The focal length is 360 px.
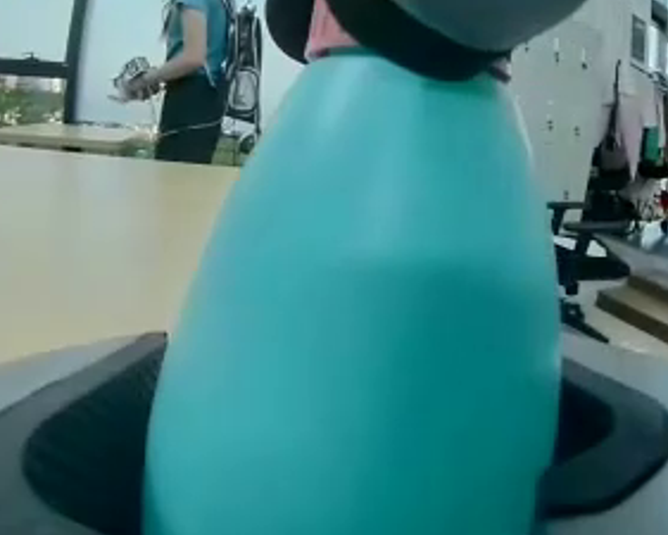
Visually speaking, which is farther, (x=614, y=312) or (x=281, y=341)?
(x=614, y=312)

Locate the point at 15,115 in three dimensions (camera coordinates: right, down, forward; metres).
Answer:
(-2.186, -0.886, 1.785)

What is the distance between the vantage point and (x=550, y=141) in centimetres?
204.6

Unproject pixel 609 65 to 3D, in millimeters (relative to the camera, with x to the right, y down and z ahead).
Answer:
(2444, -1577, 2330)

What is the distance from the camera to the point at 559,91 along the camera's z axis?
6.305 feet

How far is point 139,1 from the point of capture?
5.494ft

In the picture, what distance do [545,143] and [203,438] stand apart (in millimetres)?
2540

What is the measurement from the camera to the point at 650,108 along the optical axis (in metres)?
2.267

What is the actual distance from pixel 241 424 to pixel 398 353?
0.035 metres

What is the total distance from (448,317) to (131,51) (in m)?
2.555

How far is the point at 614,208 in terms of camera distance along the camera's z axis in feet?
8.905

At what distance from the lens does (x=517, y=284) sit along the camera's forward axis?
0.234 ft

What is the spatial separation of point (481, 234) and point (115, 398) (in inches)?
3.53

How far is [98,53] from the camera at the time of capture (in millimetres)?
1744

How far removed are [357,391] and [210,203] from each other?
1.628 feet

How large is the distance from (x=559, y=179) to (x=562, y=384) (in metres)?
2.647

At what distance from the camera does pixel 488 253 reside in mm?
69

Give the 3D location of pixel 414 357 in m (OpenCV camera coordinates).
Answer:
(0.015, 0.018, 0.070)

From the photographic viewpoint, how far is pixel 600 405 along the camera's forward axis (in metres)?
0.083
